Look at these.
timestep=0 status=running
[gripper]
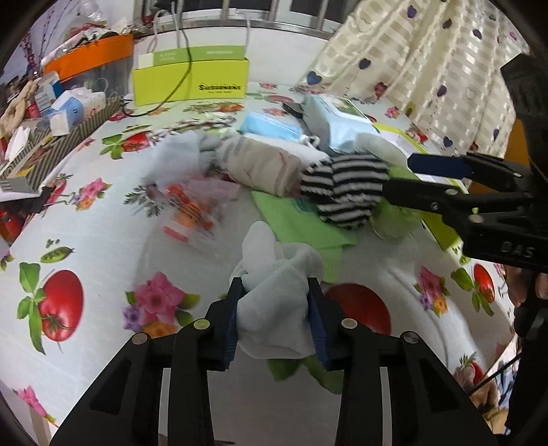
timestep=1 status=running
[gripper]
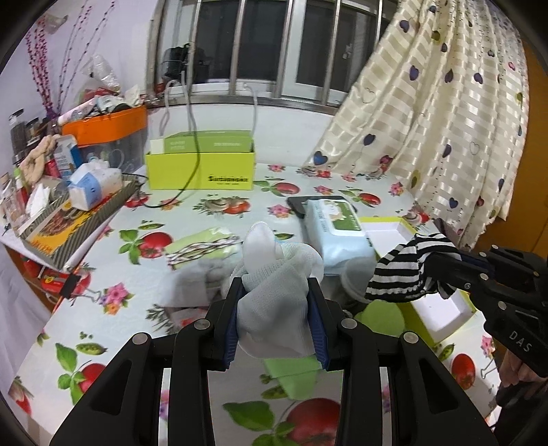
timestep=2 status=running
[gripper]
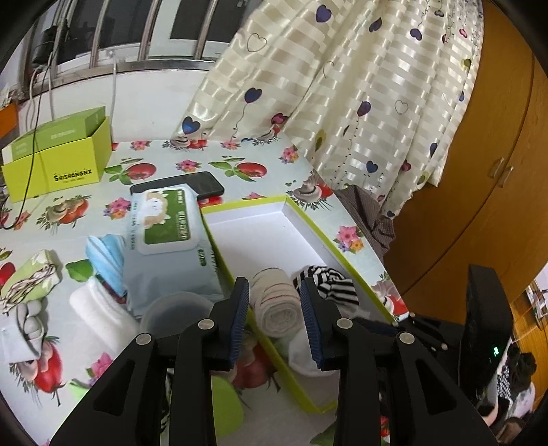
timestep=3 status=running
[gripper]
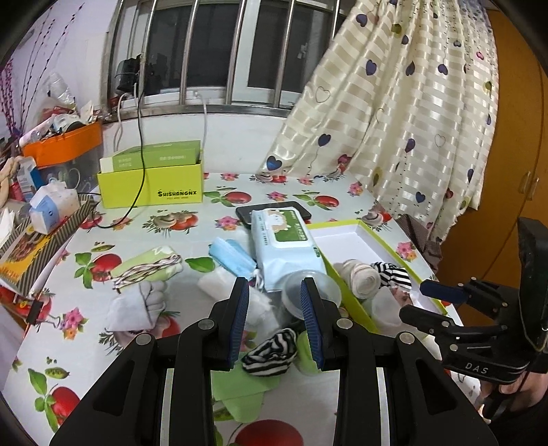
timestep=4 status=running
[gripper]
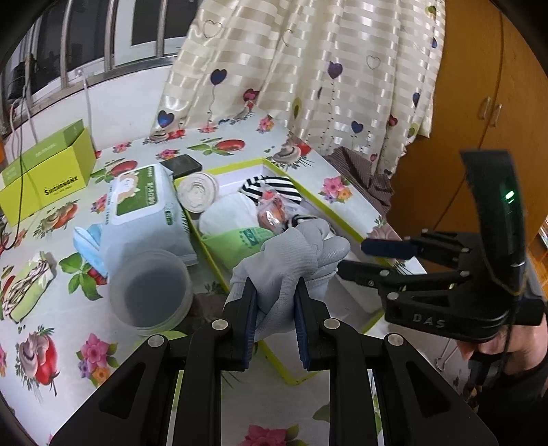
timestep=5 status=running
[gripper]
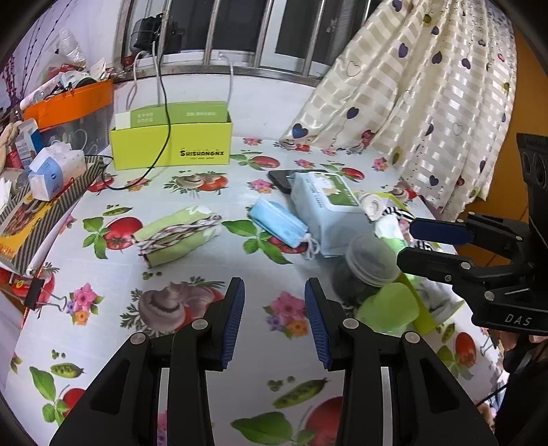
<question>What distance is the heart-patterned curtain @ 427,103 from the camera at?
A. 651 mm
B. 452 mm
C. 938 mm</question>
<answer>B.</answer>
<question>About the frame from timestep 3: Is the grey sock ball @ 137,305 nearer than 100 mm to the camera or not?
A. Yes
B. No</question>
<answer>B.</answer>
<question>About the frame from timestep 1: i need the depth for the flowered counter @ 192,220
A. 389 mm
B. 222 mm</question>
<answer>A.</answer>
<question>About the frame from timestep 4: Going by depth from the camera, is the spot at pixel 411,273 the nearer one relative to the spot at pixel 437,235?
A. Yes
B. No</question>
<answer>B.</answer>
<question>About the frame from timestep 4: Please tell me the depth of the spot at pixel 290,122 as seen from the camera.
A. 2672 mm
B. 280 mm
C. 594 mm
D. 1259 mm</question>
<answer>C.</answer>
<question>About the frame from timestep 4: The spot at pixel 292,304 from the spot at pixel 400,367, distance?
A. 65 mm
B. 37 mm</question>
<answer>A.</answer>
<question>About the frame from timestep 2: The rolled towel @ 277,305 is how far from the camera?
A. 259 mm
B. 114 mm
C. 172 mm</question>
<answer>C.</answer>
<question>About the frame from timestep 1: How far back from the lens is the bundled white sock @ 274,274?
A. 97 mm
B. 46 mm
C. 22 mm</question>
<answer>A.</answer>
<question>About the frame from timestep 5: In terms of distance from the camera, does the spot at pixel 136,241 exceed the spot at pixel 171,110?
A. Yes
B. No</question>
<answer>B.</answer>
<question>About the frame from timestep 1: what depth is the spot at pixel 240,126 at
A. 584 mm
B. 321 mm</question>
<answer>A.</answer>
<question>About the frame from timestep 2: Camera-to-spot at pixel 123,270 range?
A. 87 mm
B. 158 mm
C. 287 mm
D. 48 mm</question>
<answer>B.</answer>
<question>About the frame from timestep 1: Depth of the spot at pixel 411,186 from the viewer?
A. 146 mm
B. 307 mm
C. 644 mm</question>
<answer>C.</answer>
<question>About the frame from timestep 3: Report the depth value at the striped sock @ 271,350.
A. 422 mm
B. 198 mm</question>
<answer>B.</answer>
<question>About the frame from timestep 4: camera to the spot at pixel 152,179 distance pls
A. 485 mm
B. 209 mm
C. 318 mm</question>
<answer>B.</answer>
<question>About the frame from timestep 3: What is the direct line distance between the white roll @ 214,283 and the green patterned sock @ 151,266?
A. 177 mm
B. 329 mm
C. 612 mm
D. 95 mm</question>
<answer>D.</answer>
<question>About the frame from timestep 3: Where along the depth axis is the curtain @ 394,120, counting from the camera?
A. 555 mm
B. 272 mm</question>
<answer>A.</answer>
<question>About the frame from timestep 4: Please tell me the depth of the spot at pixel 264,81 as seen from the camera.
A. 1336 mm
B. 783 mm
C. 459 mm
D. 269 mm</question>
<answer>C.</answer>
